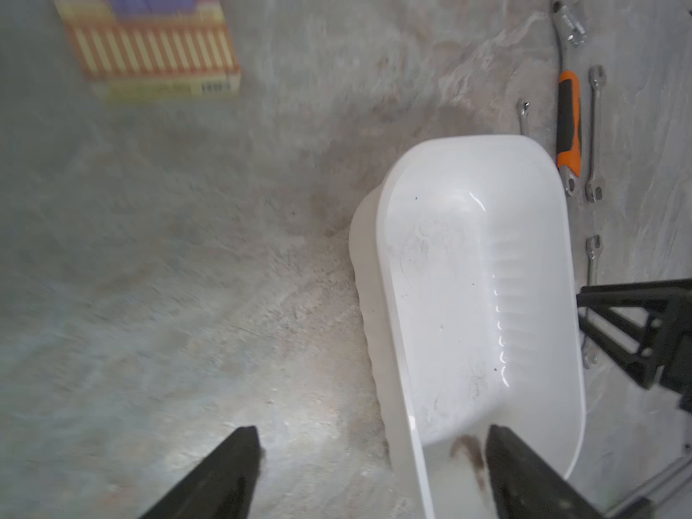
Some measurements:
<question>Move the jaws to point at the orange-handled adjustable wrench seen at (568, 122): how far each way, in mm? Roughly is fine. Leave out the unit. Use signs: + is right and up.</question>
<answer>190, 77</answer>
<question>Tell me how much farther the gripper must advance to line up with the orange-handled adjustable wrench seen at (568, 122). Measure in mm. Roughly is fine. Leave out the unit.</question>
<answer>255</answer>
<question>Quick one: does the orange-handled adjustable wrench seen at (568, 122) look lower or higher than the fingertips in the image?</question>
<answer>higher</answer>
